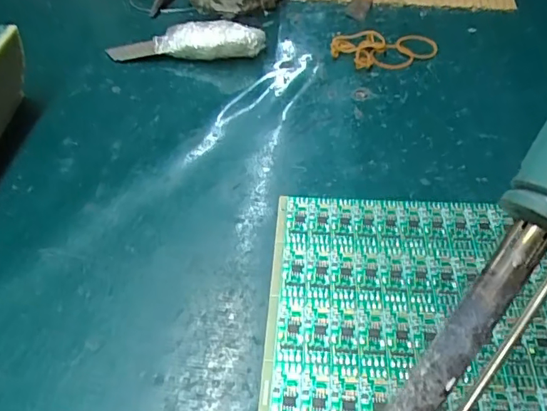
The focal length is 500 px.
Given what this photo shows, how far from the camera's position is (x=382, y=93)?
35.0 cm

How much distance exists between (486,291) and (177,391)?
0.424 feet

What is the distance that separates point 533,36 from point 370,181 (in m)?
0.219

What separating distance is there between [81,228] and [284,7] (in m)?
0.270

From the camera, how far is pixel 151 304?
23.7cm

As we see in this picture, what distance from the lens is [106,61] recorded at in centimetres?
38.0

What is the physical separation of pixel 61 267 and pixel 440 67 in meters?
0.292

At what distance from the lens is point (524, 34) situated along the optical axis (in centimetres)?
40.1

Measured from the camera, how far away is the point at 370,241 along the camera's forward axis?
25.7 cm

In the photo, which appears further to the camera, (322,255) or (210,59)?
(210,59)

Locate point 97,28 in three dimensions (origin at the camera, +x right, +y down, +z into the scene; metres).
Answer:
(-0.149, -0.150, 0.423)

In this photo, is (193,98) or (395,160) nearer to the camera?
(395,160)

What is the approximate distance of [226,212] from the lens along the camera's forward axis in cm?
27.7

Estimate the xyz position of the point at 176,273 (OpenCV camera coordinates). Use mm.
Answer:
(-48, 34, 250)

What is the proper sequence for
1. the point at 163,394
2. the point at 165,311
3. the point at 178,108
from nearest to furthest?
the point at 163,394 → the point at 165,311 → the point at 178,108

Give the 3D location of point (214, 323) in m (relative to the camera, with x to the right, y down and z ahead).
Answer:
(-0.027, 0.054, 0.230)

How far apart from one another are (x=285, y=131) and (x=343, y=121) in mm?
39

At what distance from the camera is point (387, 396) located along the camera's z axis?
204 mm

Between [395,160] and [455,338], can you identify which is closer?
[455,338]

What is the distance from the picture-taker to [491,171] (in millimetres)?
295

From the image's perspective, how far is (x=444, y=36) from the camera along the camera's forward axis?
0.398 metres

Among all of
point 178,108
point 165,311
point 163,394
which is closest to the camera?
point 163,394

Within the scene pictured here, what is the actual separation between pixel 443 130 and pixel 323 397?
192 millimetres
